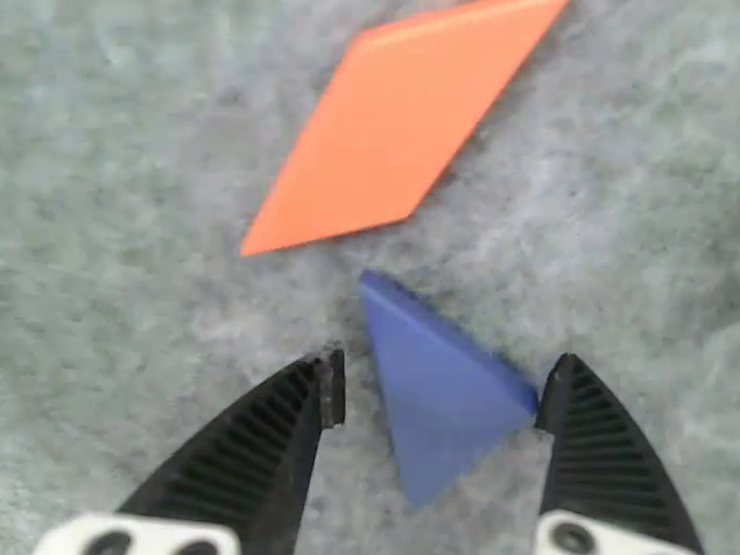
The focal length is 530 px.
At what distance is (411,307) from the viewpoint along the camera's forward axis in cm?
11.6

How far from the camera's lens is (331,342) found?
12.9cm

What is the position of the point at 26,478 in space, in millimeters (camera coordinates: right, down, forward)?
(-104, 61, 159)

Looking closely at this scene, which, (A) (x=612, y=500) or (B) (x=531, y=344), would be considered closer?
(A) (x=612, y=500)

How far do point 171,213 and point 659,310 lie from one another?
110 millimetres

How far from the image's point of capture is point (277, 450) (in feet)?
0.304

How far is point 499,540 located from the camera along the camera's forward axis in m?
0.155

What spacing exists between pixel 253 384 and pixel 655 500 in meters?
0.092

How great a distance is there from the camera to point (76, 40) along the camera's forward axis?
102 millimetres

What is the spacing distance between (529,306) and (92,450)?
4.99 inches

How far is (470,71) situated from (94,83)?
0.074 meters

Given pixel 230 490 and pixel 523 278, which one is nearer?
pixel 230 490

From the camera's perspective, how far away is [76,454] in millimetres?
153

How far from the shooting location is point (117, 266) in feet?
0.407

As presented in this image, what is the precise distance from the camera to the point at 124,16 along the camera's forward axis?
0.326ft

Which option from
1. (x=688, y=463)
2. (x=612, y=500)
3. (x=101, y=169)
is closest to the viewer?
(x=612, y=500)

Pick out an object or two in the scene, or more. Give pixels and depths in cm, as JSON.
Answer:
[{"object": "indigo triangle", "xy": [441, 406], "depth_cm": 12.0}]

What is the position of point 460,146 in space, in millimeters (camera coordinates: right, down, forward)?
(18, -26, 107)
